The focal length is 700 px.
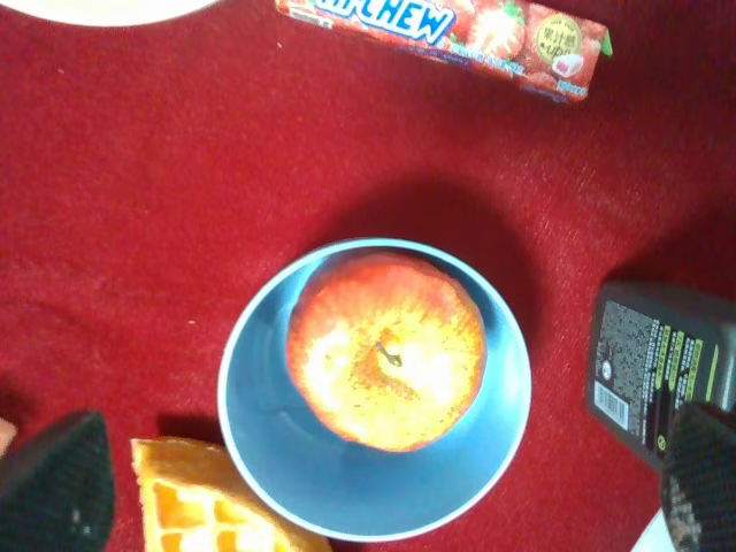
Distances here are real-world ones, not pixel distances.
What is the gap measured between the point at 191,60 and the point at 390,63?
79 mm

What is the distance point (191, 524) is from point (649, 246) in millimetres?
226

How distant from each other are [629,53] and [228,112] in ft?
0.549

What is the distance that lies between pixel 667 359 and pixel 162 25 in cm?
22.6

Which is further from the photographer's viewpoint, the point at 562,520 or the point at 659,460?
the point at 562,520

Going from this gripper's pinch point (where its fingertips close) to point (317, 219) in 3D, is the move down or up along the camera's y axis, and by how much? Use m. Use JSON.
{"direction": "up", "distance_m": 0.056}

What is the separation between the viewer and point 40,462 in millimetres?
99

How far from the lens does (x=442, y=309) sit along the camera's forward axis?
234 mm

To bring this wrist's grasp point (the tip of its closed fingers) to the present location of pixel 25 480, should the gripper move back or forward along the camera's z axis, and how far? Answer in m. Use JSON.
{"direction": "back", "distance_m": 0.029}

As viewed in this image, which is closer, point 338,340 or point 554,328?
point 338,340

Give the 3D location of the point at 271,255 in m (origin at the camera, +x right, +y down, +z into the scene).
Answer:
(-0.043, -0.010, 0.294)

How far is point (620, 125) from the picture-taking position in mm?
299

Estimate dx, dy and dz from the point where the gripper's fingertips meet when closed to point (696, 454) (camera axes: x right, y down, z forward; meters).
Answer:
(0.049, -0.001, -0.008)

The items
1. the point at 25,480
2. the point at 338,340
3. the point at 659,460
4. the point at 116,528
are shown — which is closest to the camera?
the point at 25,480

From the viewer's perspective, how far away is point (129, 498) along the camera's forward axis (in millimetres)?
307

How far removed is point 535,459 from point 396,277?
0.462ft

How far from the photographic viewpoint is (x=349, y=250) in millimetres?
250

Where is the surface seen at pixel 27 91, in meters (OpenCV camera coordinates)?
(-0.134, -0.073, 0.272)

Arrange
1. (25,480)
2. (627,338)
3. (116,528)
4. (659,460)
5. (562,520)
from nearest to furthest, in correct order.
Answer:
(25,480) < (659,460) < (627,338) < (116,528) < (562,520)

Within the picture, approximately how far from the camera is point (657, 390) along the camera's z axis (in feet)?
0.838

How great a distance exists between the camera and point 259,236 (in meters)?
0.291

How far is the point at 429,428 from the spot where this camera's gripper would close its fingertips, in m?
0.122

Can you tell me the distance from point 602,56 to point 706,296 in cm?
10.7

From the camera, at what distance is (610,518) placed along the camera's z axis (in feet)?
1.095

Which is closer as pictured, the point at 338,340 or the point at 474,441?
the point at 338,340

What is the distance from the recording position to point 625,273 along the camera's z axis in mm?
311

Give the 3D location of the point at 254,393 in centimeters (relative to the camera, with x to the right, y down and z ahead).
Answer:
(-4.7, 4.5, 27.5)
